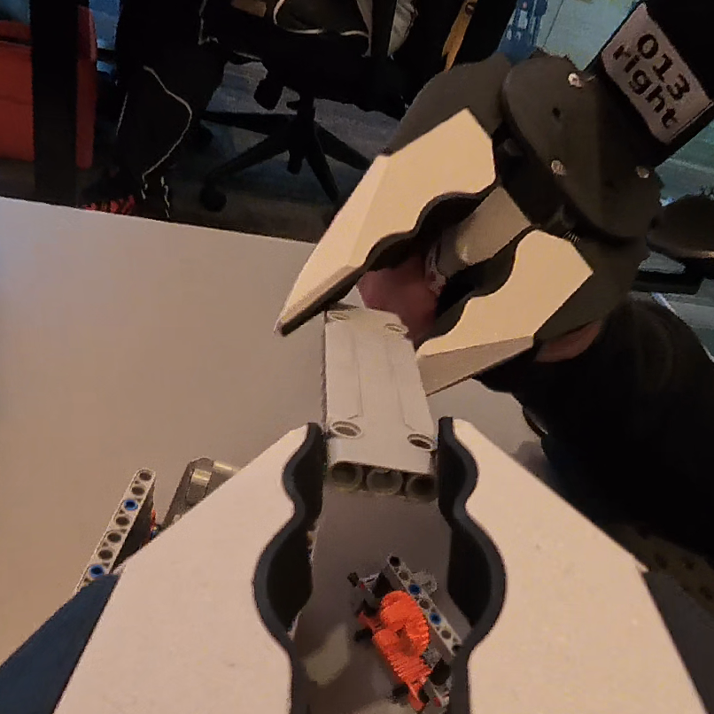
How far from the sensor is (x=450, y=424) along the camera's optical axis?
0.141 m

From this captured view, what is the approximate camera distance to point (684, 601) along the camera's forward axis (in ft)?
0.273

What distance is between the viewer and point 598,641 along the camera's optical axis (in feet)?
0.252

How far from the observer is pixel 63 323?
1.453 ft

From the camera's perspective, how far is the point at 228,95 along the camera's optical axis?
270.7cm

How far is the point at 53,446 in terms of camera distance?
14.35 inches

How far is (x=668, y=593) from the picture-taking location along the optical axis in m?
0.085

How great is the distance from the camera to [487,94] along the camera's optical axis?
0.858 ft

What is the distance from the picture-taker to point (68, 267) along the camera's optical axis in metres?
0.487

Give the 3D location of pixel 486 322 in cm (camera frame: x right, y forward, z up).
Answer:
(4.0, 22.3, 0.8)
